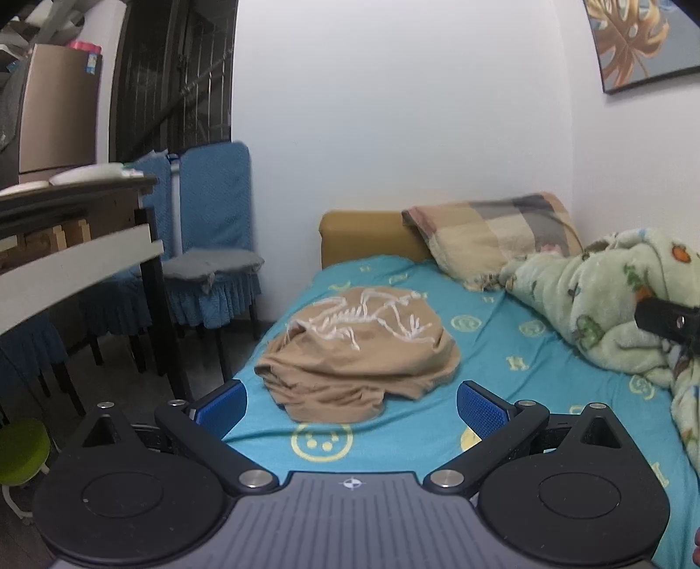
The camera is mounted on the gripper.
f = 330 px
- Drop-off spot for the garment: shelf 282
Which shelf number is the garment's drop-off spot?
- Shelf 282
- Is the surface at [314, 238] less than 30 inches from the camera?
- Nope.
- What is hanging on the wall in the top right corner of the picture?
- A picture of a leaf
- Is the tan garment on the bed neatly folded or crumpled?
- Crumpled
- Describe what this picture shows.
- A gripper faces a bed in a white-walled room, with bedding and a piece of cloth on the bed and chairs and a table to the left.
- depth of the green blanket at [613, 315]
[inches]
- 19.2 inches.
